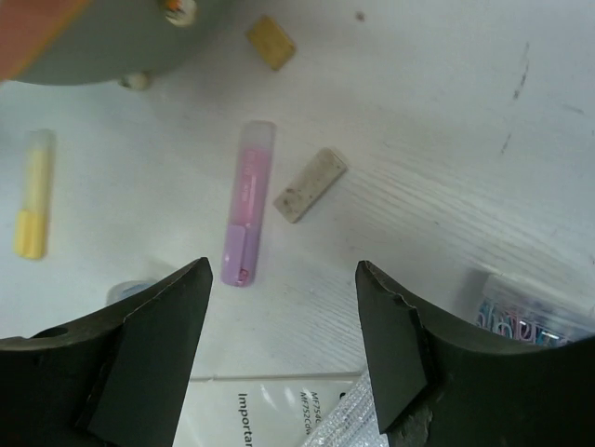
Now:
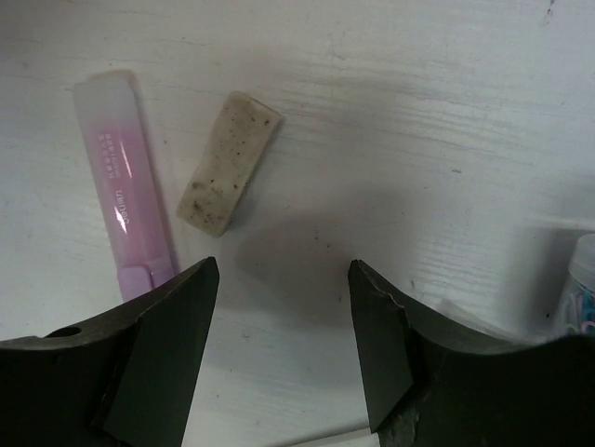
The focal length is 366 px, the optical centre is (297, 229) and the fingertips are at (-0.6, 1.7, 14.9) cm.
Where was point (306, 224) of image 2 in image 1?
[343, 231]
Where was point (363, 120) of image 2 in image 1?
[391, 181]
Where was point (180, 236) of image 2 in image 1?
[269, 216]
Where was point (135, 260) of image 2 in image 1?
[240, 222]
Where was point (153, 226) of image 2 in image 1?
[257, 206]
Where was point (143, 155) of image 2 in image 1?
[266, 168]
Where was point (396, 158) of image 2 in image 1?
[403, 207]
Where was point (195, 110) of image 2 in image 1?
[301, 152]
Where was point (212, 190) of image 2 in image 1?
[297, 195]
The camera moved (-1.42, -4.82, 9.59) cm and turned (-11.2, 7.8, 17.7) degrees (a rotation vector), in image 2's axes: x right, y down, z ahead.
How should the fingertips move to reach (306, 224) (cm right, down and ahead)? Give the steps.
Match in image 1: (343, 231)
Lens distortion: small
Without the rotation = (343, 231) rotated by (11.2, -7.8, -17.7) degrees = (281, 153)
Disparity in y = 153 - 224 = -71 px
Pixels from centre = 153 - 229 = -76 px
Depth = (focal length * move down - pixels from centre * move ahead) / disparity = (366 * (-4.82) - (-76) * 9.59) / (-71) = (-1764.12 - (-728.84)) / (-71) = -1035.28 / (-71) = 14.6 cm
Right of the camera = (x - centre x) * depth / focal length = (306 - 297) * 14.6 / 366 = 0.4 cm
Down from the camera = (y - centre y) * depth / focal length = (224 - 229) * 14.6 / 366 = -0.2 cm
From the fingertips = (right, down, depth) - fingertips = (0.4, -0.2, 14.6) - (-0.6, 1.7, 14.9) = (1.0, -1.9, -0.3) cm
Between the fingers? maybe
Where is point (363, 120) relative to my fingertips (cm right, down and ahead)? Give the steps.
Match in image 1: (391, 181)
Lens distortion: small
Without the rotation = (391, 181) rotated by (11.2, -7.8, -17.7) degrees = (313, 88)
Disparity in x = 313 - 363 = -50 px
Pixels from centre = 313 - 297 = 16 px
Depth = (focal length * move right - pixels from centre * move ahead) / disparity = (366 * (-1.42) - 16 * 9.59) / (-50) = (-519.72 - 153.44) / (-50) = -673.16 / (-50) = 13.5 cm
Right of the camera = (x - centre x) * depth / focal length = (363 - 297) * 13.5 / 366 = 2.4 cm
Down from the camera = (y - centre y) * depth / focal length = (120 - 229) * 13.5 / 366 = -4.0 cm
From the fingertips = (right, down, depth) - fingertips = (2.4, -4.0, 13.5) - (-0.6, 1.7, 14.9) = (3.0, -5.7, -1.4) cm
Between the fingers? no
